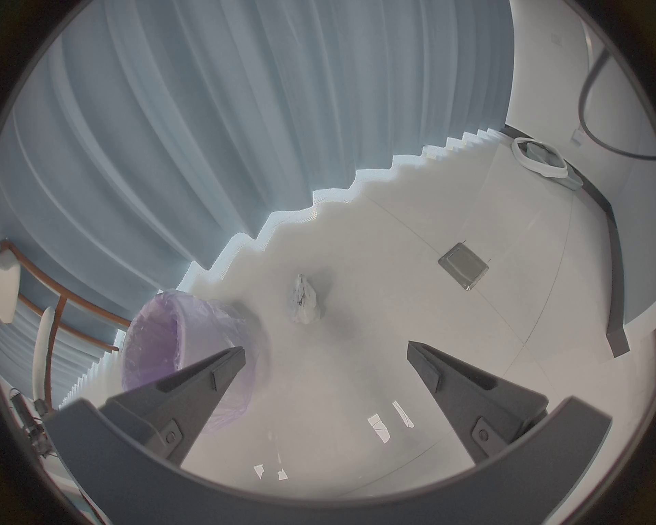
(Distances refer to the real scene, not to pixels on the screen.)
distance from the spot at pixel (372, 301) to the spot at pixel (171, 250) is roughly 71.0 cm
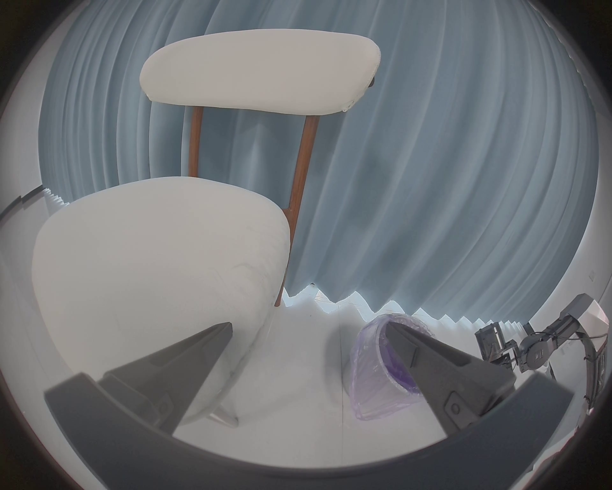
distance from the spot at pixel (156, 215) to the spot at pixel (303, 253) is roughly 40.7 cm
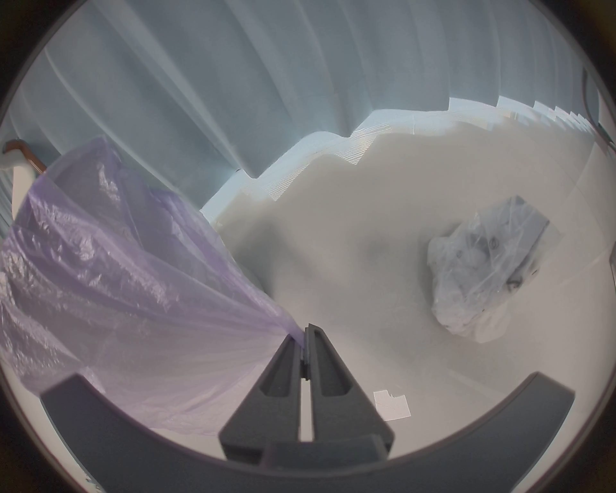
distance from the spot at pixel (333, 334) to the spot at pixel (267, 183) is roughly 35.0 cm
